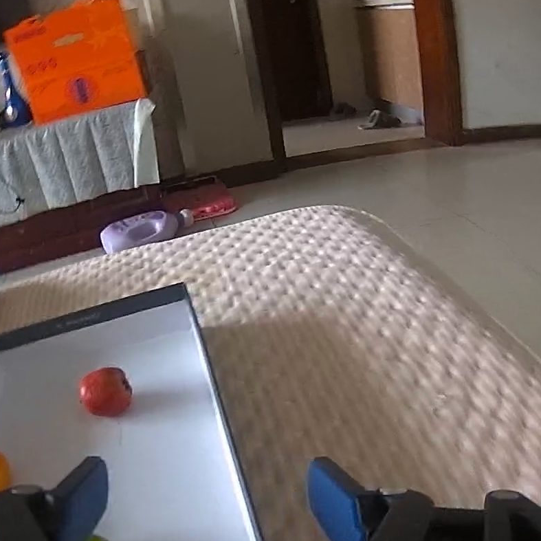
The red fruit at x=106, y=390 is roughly 4 cm across.
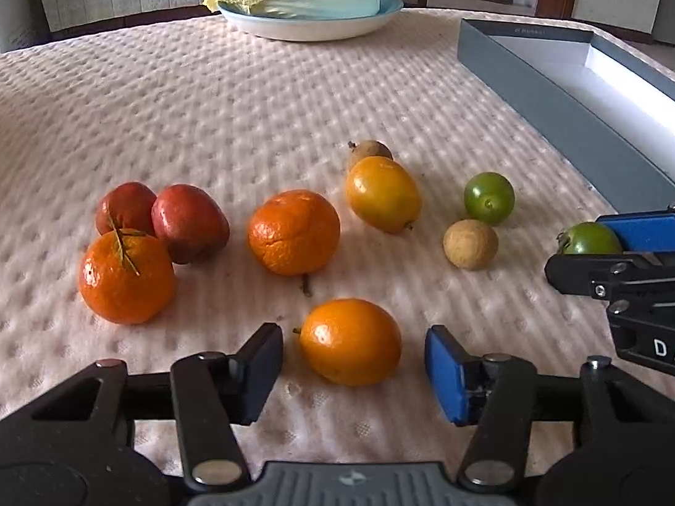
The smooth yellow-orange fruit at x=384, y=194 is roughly 4 cm across.
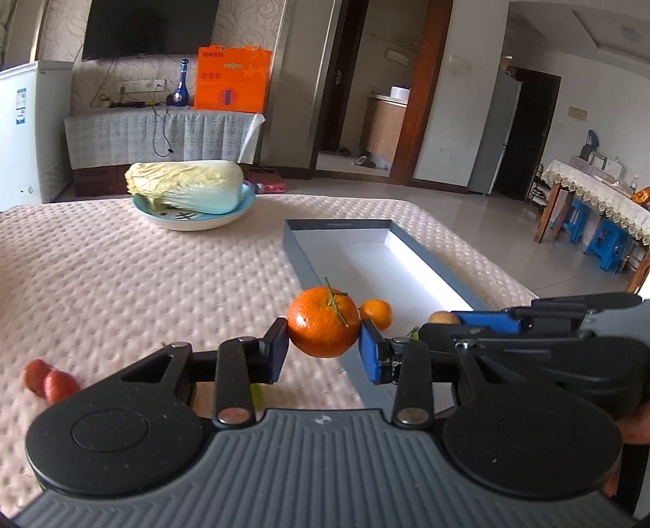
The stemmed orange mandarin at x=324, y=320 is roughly 4 cm across.
